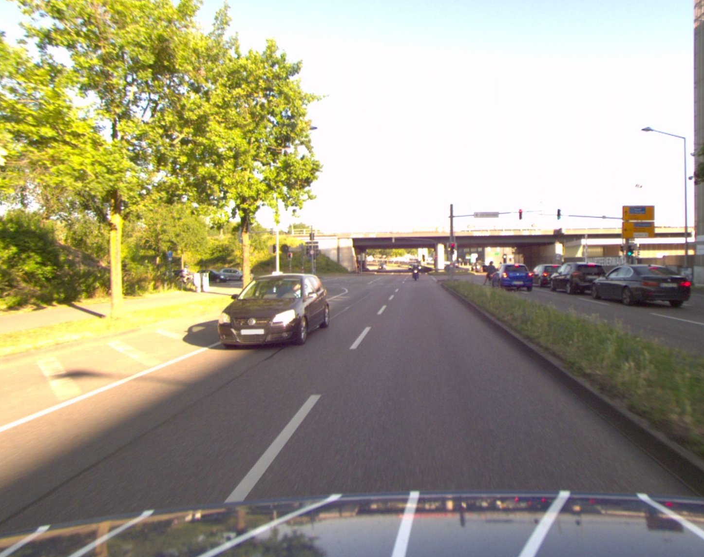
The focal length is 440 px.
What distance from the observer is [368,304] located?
62.1ft

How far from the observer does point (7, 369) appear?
8.94m

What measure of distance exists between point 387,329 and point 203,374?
5.11m

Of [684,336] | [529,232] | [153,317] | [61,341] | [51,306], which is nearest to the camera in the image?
[684,336]

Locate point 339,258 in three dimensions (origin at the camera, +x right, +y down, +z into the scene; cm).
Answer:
(-138, -357, 7988)

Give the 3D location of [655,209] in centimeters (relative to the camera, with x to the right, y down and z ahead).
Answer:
(2380, -536, 3134)

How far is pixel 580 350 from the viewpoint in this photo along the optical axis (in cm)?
636

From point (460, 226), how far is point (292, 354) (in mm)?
68592

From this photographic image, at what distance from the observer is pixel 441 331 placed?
10.7 metres

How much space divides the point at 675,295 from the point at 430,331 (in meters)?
8.68

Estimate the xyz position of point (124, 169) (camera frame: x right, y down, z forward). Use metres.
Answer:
(-5.01, -2.48, 10.94)

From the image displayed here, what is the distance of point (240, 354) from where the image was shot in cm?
926

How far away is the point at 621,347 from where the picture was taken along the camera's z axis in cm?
649

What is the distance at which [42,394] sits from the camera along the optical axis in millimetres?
7167

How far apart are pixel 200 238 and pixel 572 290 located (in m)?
58.6

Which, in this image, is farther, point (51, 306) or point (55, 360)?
point (51, 306)

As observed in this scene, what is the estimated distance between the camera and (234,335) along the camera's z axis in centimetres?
871

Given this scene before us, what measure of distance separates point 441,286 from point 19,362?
2434 cm

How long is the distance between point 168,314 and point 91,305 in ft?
16.3

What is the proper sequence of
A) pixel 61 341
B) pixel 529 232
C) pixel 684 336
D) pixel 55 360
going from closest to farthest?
pixel 684 336 < pixel 55 360 < pixel 61 341 < pixel 529 232

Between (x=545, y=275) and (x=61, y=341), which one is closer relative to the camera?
(x=61, y=341)

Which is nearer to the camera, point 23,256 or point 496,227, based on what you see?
point 23,256

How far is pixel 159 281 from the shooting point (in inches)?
1107
